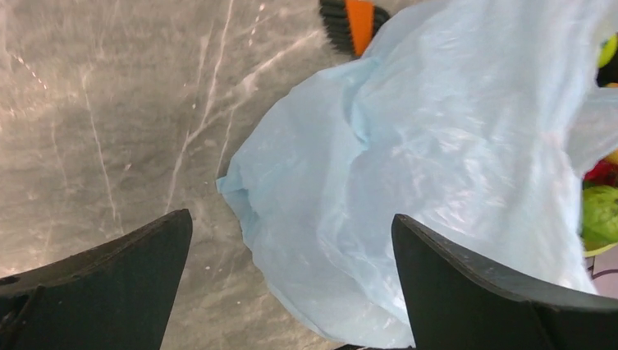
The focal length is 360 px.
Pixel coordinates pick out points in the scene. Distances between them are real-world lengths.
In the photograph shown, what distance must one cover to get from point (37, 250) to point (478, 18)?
32.0cm

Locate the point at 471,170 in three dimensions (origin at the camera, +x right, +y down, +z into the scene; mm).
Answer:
(92, -3, 201)

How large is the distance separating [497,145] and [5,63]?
0.283 meters

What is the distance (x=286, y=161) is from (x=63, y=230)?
0.150 meters

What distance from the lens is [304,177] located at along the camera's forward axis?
212 millimetres

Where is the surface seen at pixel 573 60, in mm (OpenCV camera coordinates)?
(144, -62, 192)

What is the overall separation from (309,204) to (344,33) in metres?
0.187

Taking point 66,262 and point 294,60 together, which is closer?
point 66,262

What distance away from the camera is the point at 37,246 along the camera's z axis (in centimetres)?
21.7

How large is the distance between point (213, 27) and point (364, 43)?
0.138 m

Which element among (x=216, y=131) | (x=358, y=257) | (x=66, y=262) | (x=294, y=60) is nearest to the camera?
(x=66, y=262)

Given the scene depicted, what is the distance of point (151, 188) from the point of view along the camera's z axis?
0.249 meters

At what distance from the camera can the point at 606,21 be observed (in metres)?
0.310

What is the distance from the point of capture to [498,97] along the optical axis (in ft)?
0.683

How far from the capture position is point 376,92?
23.9 cm

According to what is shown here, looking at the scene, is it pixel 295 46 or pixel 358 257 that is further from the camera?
pixel 295 46

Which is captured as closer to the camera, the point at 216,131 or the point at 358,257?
the point at 358,257

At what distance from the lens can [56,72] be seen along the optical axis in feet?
0.693

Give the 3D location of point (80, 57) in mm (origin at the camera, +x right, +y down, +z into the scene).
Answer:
(-142, -73, 217)

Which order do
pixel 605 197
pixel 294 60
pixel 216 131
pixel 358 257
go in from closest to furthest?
pixel 358 257 → pixel 216 131 → pixel 294 60 → pixel 605 197

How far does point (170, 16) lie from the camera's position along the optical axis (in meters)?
0.242

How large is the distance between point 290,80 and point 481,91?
15.0cm

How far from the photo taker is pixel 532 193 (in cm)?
18.2
